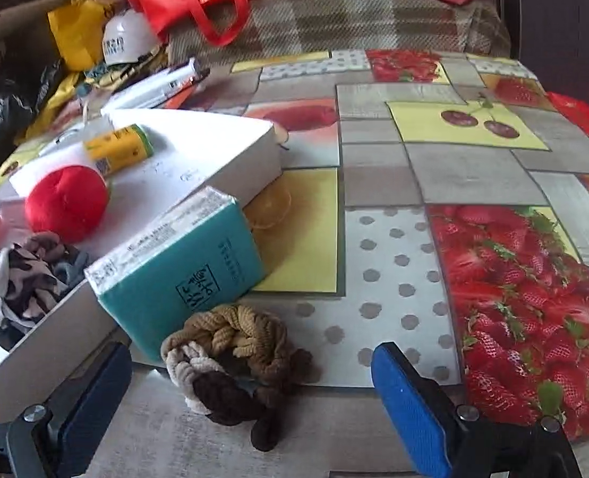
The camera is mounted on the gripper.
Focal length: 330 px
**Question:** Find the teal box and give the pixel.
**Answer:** column 183, row 278

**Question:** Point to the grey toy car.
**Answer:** No grey toy car in view.

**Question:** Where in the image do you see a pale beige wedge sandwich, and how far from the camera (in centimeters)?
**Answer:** Pale beige wedge sandwich not visible.

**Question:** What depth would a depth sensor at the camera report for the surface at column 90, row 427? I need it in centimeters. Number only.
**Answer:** 6.4

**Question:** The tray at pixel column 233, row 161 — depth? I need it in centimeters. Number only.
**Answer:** 19.2

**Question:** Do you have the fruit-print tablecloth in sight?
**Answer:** Yes.

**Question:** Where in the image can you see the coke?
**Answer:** Not in view.

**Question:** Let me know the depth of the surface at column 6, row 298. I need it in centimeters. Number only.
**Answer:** 11.2

